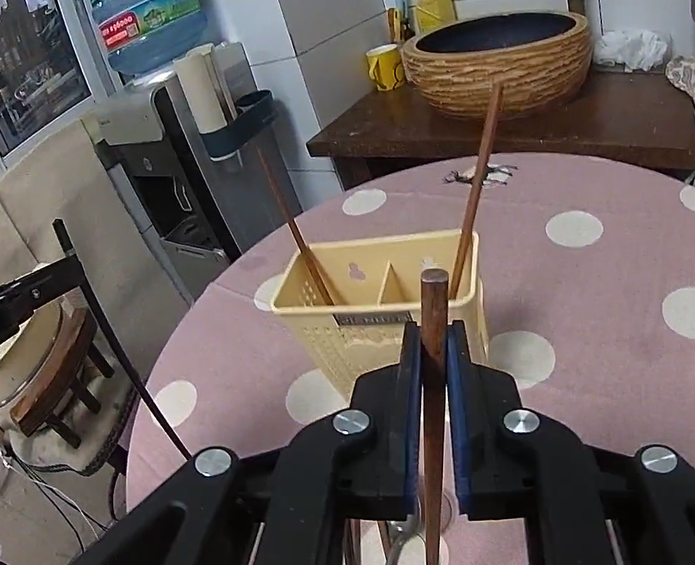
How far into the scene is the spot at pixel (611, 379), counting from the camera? The estimated depth of the spot at pixel (611, 379) from the camera is 32.9 cm.
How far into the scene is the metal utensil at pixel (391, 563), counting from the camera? The estimated depth of the metal utensil at pixel (391, 563) from the camera is 28.6 cm.
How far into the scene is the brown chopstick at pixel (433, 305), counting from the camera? The estimated depth of the brown chopstick at pixel (433, 305) from the camera is 11.4 cm.
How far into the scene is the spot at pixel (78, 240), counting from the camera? The estimated depth of the spot at pixel (78, 240) from the camera is 101.6 cm.
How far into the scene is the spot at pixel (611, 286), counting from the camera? The estimated depth of the spot at pixel (611, 286) from the camera is 39.8 cm.
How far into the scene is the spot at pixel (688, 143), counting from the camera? The estimated depth of the spot at pixel (688, 143) from the camera is 51.0 cm.
